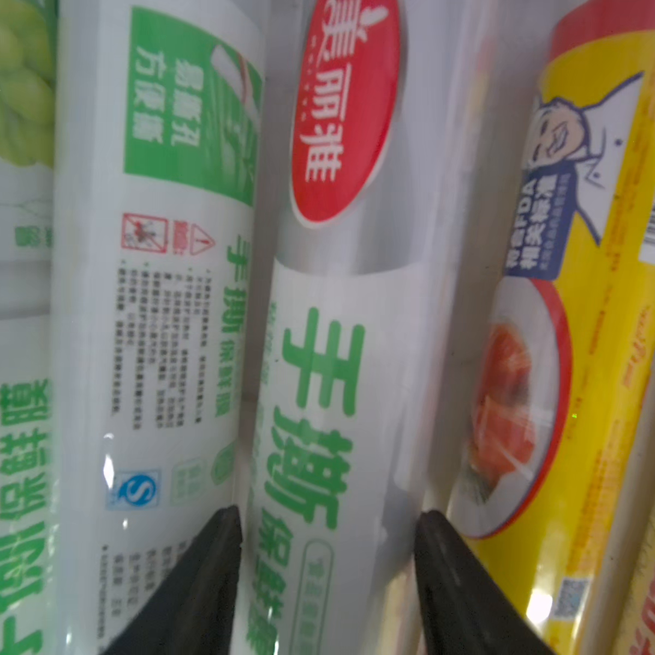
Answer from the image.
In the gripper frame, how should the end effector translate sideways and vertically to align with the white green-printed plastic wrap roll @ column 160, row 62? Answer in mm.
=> 36 millimetres to the left / 99 millimetres up
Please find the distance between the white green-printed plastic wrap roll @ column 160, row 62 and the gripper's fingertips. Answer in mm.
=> 109 millimetres
